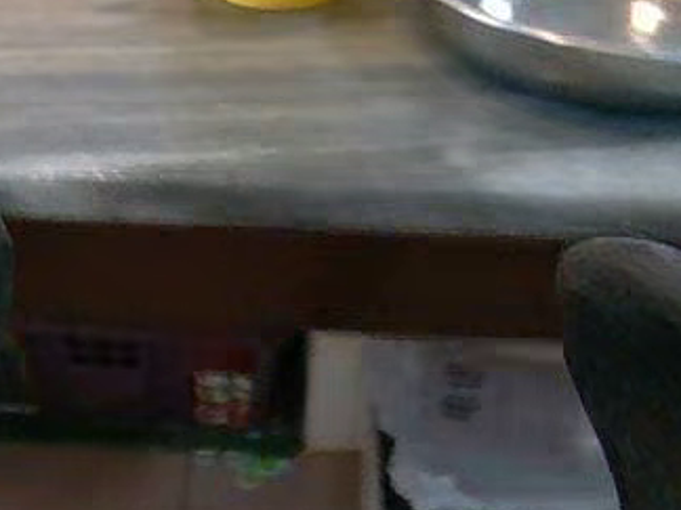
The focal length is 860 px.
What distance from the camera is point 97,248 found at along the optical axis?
0.249 metres

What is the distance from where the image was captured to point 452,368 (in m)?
0.831

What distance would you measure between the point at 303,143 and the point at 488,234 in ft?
0.203

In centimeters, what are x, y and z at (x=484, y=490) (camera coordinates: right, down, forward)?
(11.6, 19.5, 74.0)

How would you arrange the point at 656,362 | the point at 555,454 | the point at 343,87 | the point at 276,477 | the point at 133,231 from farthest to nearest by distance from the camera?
the point at 276,477
the point at 555,454
the point at 343,87
the point at 133,231
the point at 656,362

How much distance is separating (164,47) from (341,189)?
108 millimetres

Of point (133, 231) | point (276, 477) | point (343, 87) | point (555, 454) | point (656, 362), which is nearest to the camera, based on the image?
point (656, 362)

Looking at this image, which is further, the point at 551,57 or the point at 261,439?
the point at 261,439

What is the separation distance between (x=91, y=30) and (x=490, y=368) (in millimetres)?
600

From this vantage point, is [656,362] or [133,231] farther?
[133,231]

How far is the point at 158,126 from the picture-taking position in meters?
0.265

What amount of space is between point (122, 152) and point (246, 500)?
0.814 metres

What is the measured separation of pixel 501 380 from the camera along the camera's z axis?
823mm

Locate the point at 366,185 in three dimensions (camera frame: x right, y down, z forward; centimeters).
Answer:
(0.7, -2.0, 24.6)

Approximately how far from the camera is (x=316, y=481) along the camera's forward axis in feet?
3.379

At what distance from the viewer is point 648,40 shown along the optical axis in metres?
0.323

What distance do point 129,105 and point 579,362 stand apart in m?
0.206

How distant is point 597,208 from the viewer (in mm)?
247

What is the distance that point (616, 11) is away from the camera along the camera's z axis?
1.099 ft

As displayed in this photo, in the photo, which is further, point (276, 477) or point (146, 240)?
point (276, 477)

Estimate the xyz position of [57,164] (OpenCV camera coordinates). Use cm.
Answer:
(-8.5, -2.7, 24.5)

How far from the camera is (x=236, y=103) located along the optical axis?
277 millimetres

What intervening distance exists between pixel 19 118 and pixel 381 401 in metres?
0.586
